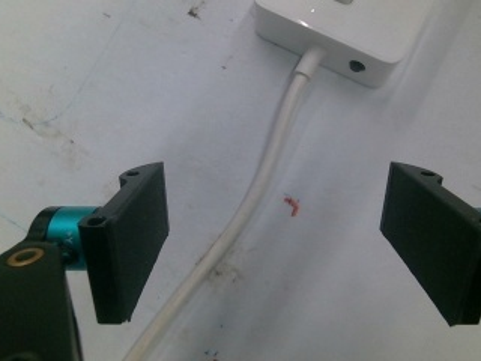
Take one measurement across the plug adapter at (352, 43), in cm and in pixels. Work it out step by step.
Real size ≈ 7.4 cm
Opposite edges: (274, 43), (414, 43)
Apparent size = 414 − 274 = 140 px
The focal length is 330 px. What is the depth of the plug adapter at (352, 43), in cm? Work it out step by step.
Distance = focal length × real size / apparent size = 330 × 7.4 / 140 = 17.4 cm
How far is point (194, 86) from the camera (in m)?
0.196
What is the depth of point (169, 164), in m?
0.190
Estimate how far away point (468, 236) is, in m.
0.072
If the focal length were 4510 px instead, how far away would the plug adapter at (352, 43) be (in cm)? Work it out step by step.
Distance = focal length × real size / apparent size = 4510 × 7.4 / 140 = 238.4 cm
